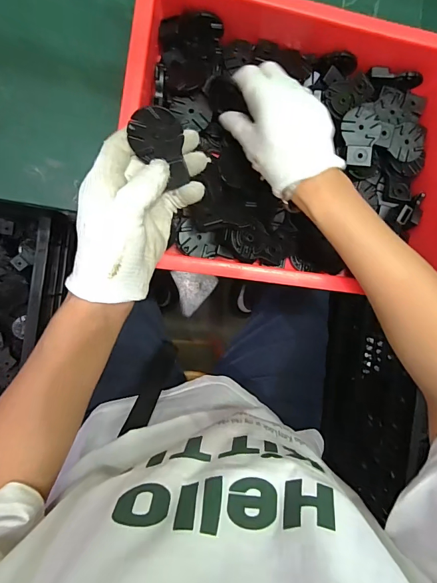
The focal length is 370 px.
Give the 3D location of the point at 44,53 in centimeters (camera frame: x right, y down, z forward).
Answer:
(-17.6, -24.1, 37.0)

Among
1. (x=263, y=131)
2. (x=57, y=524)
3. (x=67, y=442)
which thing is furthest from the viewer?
(x=67, y=442)

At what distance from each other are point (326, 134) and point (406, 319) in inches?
6.62

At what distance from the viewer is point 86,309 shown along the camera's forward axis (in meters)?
0.27

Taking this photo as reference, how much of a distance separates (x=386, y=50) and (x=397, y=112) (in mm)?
64

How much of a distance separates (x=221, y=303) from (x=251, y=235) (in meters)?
0.75

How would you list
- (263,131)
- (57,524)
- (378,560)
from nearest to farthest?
(378,560), (57,524), (263,131)

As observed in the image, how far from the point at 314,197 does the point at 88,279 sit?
0.611 ft

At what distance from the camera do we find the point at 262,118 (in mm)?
299

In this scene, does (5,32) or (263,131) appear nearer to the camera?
(263,131)

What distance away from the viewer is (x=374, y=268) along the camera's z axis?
29.8cm

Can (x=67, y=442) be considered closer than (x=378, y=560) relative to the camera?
No

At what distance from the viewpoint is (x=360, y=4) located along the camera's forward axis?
421 mm

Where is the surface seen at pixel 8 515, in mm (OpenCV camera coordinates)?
(-149, 158, 284)

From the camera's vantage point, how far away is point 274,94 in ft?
0.95

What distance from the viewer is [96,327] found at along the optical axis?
286 mm

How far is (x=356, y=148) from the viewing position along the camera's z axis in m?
0.38

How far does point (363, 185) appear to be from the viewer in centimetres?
41.3

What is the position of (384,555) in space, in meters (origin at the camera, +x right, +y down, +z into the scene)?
(0.104, 0.162, 0.239)

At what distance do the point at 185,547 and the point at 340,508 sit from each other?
0.349 ft

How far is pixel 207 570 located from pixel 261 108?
1.066 ft

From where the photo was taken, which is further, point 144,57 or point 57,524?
point 144,57

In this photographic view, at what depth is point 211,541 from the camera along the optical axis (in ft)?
0.81
